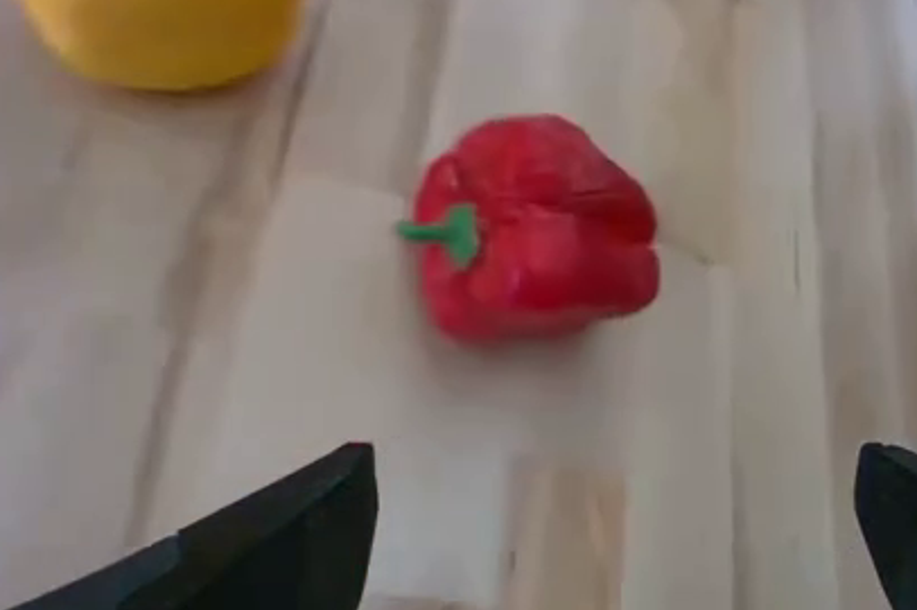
How far must I push the gripper forward so the fingertips line up with the bright red pepper (centimeters)? about 10.1 centimetres
In which direction and by how much should the end effector translate sideways to align with the bright red pepper (centimeters)? 1.7 centimetres to the left
